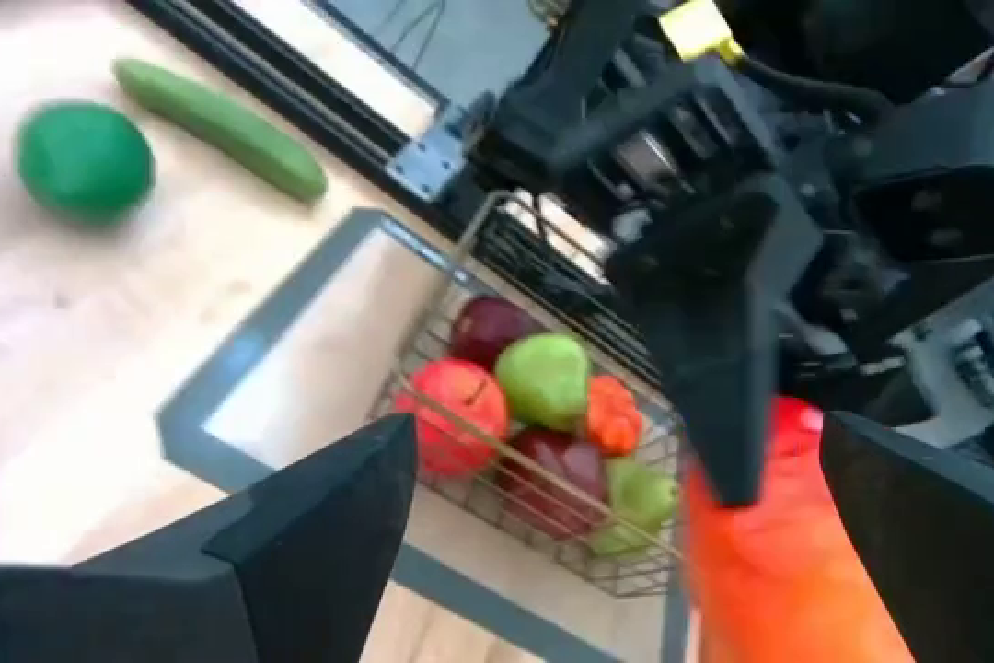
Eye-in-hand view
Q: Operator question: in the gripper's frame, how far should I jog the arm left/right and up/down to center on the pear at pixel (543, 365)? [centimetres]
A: left: 2.5, down: 11.1
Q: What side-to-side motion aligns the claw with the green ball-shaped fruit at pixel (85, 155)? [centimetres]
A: left: 29.2
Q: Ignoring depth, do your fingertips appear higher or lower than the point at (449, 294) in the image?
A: lower
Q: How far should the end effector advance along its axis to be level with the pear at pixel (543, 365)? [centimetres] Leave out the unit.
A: 30.2
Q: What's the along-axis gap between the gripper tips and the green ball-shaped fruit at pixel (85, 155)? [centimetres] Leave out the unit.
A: 26.5
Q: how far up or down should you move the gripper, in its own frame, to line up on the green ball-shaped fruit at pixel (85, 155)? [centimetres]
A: up: 3.7
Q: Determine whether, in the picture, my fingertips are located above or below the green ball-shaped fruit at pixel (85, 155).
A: below
